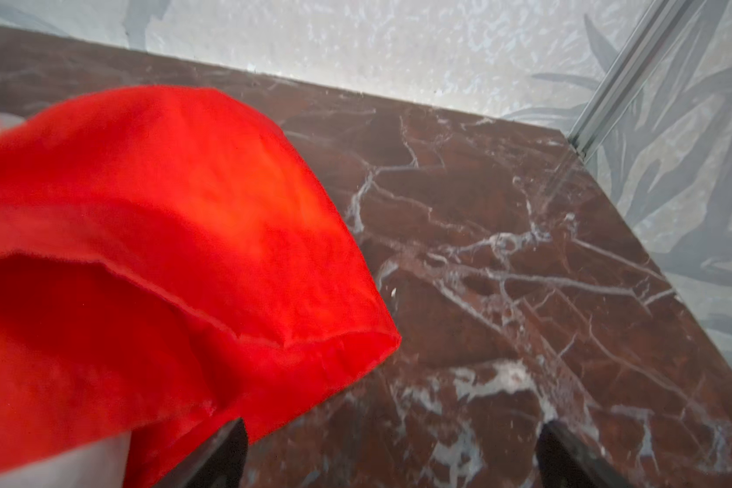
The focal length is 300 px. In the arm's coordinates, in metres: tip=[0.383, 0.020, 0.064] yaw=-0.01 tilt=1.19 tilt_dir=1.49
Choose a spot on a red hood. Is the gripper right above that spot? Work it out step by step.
Red hood: at (169, 237)
Where the gripper would land: (365, 469)
Gap right in the picture ~ -0.098 m
Gap up in the picture ~ 0.074 m
Picture right, in the arm's axes = (cos(yaw), sin(yaw)) = (cos(-0.01), sin(-0.01)) = (1.000, -0.010)
Picture up, in the arm's axes = (-sin(yaw), cos(yaw)) = (0.010, 1.000)
Move = gap right * picture right + gap up * picture up = -0.098 * (1.000, -0.010) + 0.074 * (0.010, 1.000) = (-0.097, 0.075) m
New position = tip + move = (0.383, 0.020) + (-0.097, 0.075) = (0.286, 0.095) m
Length of the move = sqrt((-0.097)**2 + 0.075**2) = 0.123 m
Lined up (within 0.02 m)? 0.123 >= 0.02, so no
